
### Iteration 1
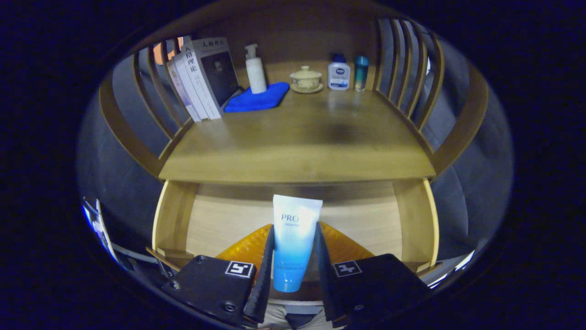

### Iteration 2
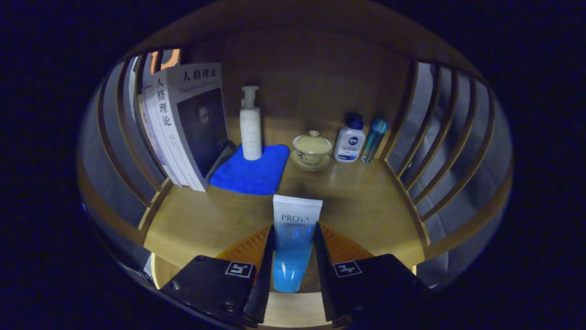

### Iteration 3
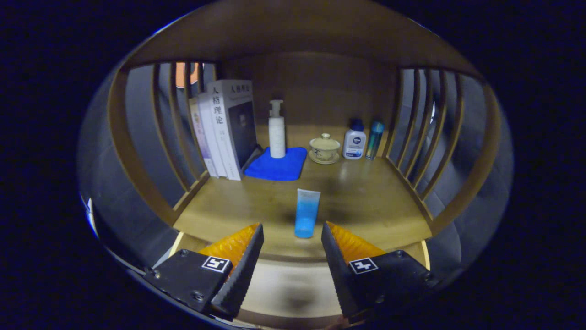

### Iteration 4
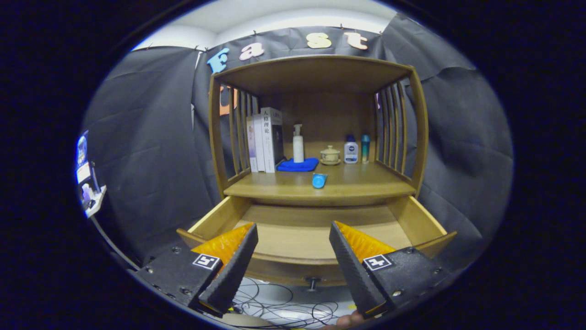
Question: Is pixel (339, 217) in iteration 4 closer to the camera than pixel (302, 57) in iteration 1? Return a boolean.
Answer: false

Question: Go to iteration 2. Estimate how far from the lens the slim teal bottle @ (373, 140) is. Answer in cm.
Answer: 31.7

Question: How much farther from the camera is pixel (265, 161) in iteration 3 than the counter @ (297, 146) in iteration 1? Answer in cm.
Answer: 16.1

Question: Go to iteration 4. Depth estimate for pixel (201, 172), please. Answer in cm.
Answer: 100.4

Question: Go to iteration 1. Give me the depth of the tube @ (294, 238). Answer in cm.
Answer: 13.1

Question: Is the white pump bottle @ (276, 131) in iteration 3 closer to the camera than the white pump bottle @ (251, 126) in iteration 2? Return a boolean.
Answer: false

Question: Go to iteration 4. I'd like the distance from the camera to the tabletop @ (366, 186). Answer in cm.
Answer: 35.6

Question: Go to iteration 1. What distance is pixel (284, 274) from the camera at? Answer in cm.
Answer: 11.7

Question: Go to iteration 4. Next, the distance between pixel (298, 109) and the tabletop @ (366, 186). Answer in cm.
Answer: 45.8

